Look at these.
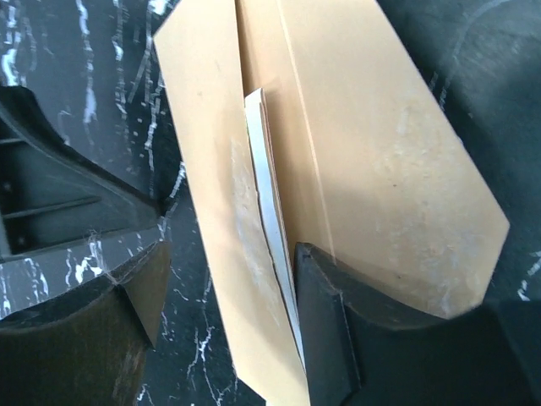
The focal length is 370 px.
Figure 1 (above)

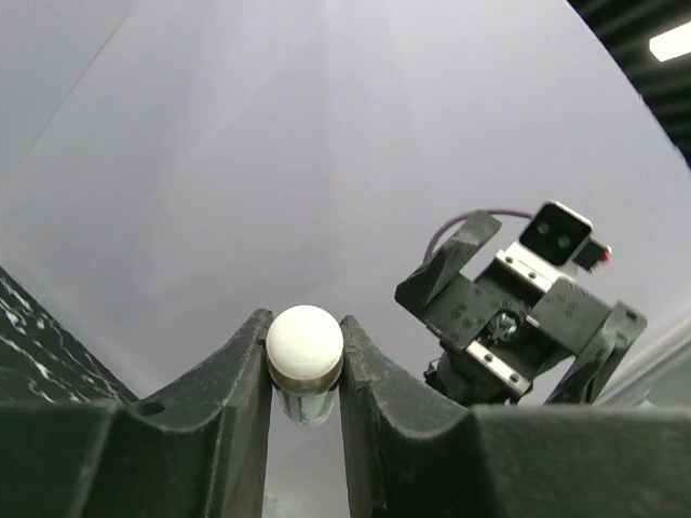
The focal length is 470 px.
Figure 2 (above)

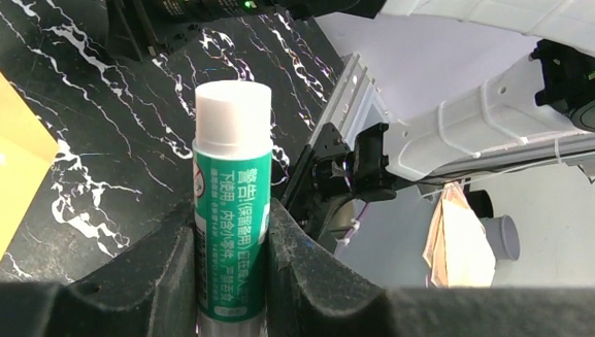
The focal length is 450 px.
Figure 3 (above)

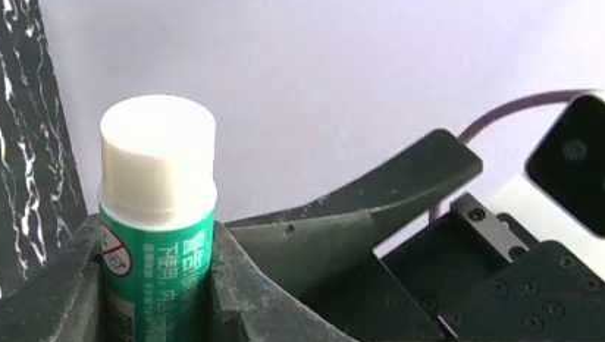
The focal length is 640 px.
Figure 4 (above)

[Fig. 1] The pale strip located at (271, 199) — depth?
approx. 15.9 centimeters
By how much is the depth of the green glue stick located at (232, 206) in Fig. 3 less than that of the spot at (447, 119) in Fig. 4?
64.0 centimeters
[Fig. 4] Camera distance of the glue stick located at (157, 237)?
approx. 9.7 centimeters
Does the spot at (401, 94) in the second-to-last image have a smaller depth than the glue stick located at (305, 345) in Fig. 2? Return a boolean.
false
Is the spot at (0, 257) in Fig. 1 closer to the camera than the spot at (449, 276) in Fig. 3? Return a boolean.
true
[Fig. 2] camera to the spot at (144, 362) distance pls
approx. 86.0 centimeters
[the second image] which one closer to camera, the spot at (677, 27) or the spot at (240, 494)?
the spot at (240, 494)
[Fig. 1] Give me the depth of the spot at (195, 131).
approx. 20.3 centimeters
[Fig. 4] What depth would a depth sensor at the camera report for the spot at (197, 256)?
approx. 10.3 centimeters
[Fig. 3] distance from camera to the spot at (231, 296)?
approx. 11.3 centimeters
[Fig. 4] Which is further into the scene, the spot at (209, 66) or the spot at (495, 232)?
the spot at (209, 66)
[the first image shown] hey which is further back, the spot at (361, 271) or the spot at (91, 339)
the spot at (361, 271)
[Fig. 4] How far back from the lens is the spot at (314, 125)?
approx. 77.9 centimeters
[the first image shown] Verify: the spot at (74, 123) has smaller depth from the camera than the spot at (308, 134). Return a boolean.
false
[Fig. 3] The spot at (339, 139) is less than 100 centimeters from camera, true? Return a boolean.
true
